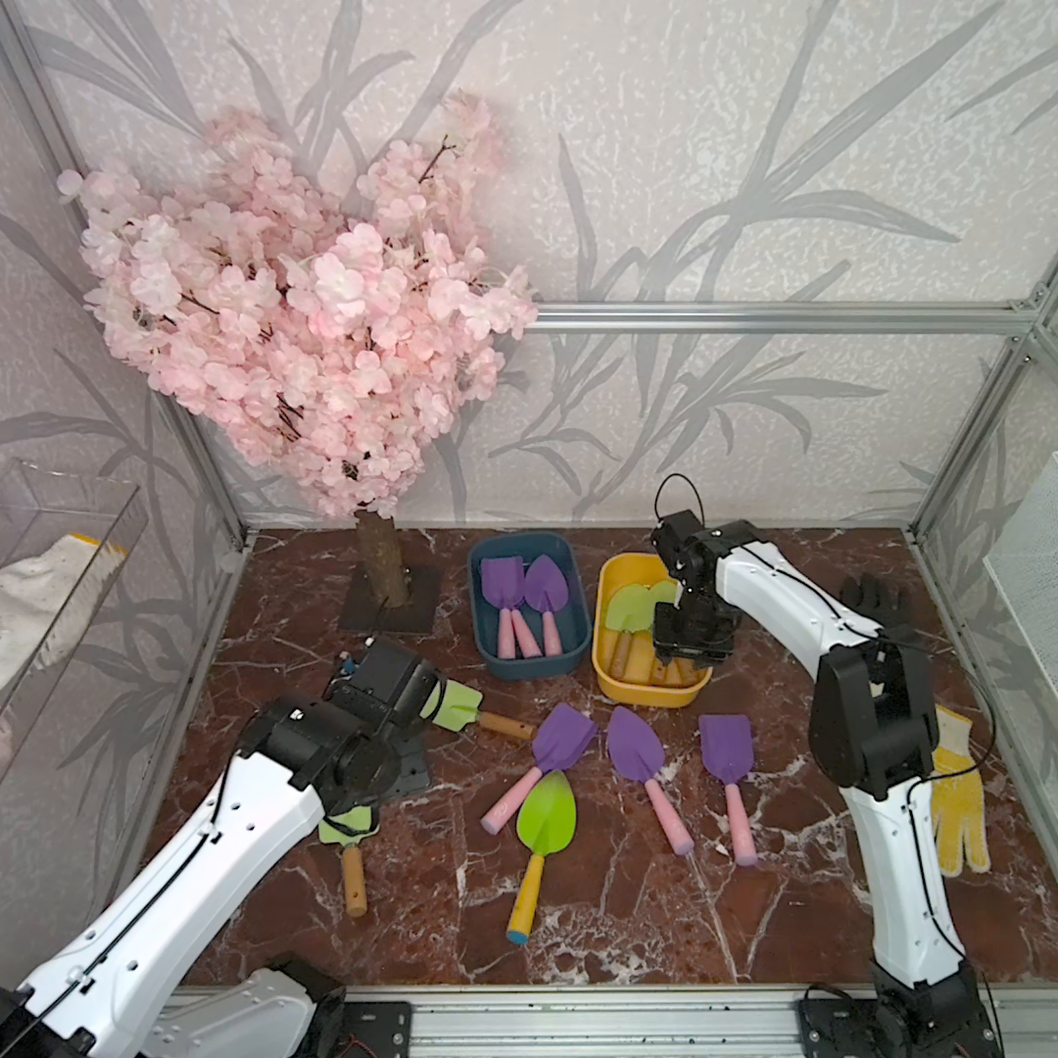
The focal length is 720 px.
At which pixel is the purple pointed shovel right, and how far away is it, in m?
(545, 583), 1.135 m
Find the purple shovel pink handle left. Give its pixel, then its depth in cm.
(502, 579), 113.4 cm
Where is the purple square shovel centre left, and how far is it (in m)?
(509, 601), 1.116 m
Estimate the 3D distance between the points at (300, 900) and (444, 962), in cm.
18.8
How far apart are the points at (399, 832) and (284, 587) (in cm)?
46.4
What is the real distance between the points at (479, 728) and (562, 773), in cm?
13.4
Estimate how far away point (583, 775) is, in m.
0.947
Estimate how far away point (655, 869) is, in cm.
86.8
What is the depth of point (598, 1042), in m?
0.763
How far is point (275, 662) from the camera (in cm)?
106.7
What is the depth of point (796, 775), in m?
0.947
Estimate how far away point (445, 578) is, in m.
1.168
